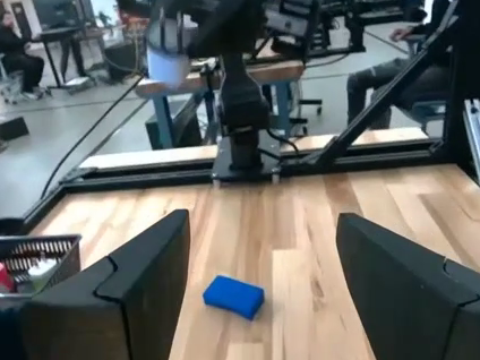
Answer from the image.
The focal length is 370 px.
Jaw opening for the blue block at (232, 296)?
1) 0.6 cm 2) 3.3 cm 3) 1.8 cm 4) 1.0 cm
2
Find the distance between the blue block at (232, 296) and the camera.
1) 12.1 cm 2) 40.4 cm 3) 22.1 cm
2
